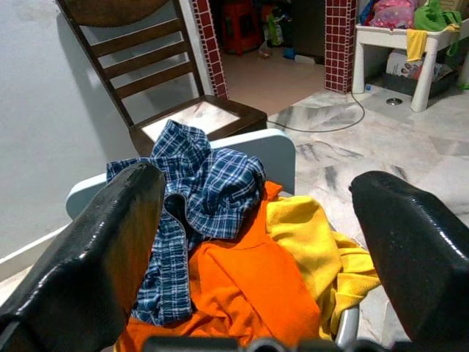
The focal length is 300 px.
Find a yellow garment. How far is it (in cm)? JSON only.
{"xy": [338, 271], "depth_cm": 32.9}
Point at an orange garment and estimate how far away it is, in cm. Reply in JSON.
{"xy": [250, 295], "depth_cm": 30.1}
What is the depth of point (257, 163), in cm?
37.2
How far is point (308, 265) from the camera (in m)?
0.334
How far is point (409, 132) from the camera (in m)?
1.396
